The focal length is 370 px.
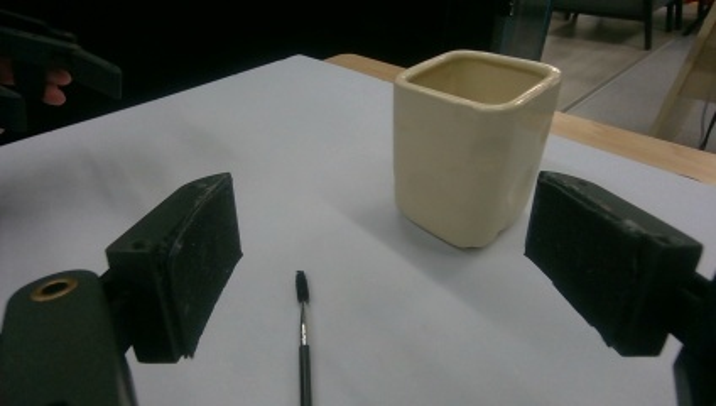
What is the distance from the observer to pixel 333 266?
253 mm

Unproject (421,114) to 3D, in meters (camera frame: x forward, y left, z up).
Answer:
(0.217, -0.038, 0.052)

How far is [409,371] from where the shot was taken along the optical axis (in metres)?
0.192

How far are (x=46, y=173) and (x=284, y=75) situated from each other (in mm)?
329

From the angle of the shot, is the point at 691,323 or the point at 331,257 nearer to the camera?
the point at 691,323

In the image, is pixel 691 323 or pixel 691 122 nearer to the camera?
pixel 691 323

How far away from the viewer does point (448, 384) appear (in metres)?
0.184

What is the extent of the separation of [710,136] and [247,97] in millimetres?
1597

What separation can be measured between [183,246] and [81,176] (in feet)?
1.292

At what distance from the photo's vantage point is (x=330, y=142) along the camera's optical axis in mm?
390

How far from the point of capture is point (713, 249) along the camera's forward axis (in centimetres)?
24.1

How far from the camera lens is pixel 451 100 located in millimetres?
198

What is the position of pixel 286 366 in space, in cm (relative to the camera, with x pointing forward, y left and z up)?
(19.9, 3.9, -8.9)

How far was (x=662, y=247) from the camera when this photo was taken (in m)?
0.065

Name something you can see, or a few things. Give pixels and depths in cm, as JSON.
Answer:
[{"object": "brush", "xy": [303, 342], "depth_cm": 20.7}]

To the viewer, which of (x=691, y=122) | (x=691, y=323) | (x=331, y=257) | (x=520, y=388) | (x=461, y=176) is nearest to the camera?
(x=691, y=323)

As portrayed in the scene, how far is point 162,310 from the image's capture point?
0.065 meters

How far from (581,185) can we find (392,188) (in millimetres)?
230
